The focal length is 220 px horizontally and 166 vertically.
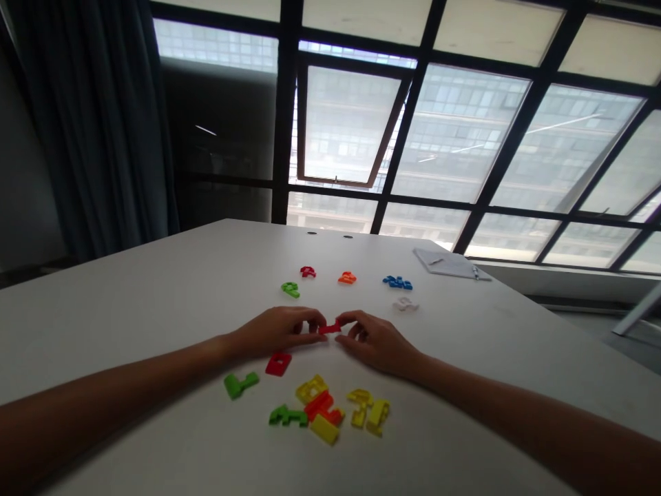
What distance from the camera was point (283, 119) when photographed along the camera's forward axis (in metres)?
1.426

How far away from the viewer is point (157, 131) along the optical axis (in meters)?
1.335

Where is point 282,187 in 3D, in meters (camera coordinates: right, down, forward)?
(-0.365, -0.615, 1.649)

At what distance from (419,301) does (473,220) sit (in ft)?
5.510

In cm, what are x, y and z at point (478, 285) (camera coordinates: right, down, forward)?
(46.2, 15.6, 65.8)

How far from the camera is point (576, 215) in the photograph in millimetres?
1835

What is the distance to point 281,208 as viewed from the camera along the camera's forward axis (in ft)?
5.631

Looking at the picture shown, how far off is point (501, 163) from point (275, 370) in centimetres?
208.4

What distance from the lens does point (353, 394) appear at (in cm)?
27.0

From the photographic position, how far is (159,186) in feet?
4.998

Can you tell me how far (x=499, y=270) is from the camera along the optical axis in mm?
1899

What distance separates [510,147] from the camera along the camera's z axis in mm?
1496

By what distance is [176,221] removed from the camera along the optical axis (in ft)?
5.787

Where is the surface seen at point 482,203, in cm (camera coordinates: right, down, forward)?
(121.5, -47.7, 168.5)
